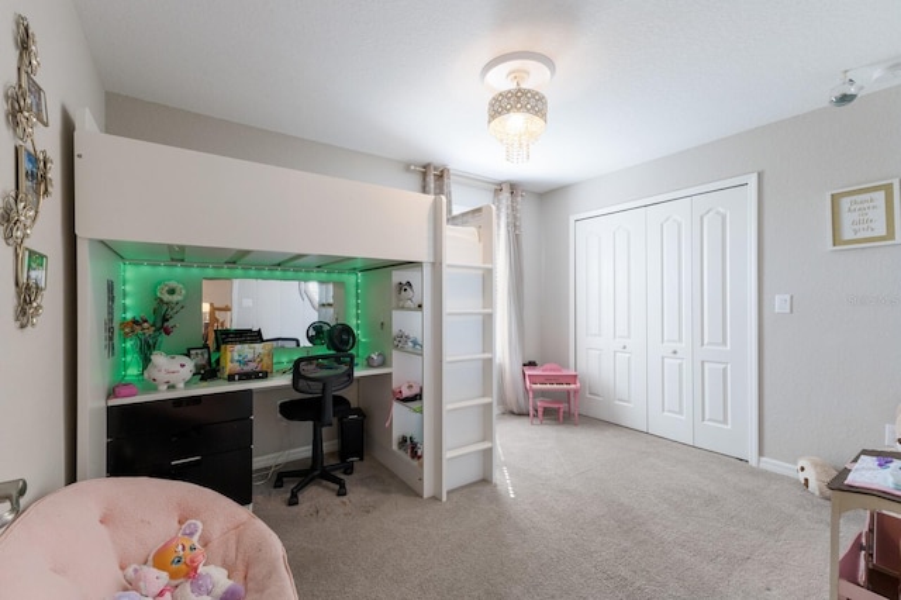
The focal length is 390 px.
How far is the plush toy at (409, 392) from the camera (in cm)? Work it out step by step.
Opposite edges: (392, 392), (422, 389)
Physical size ≈ 20.2 cm
Apparent size = √((422 - 392)² + (392 - 389)²) = 30 px
Depth = focal length × physical size / apparent size = 390 × 20.2 / 30 = 262.6 cm
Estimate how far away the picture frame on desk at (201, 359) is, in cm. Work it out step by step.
Opposite edges: (201, 346), (201, 373)
Physical size ≈ 18.3 cm
Apparent size = 373 - 346 = 27 px
Depth = focal length × physical size / apparent size = 390 × 18.3 / 27 = 264.3 cm
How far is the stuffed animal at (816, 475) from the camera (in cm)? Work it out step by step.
Opposite edges: (796, 462), (836, 474)
Physical size ≈ 26.2 cm
Apparent size = √((836 - 796)² + (474 - 462)²) = 42 px
Depth = focal length × physical size / apparent size = 390 × 26.2 / 42 = 243.3 cm
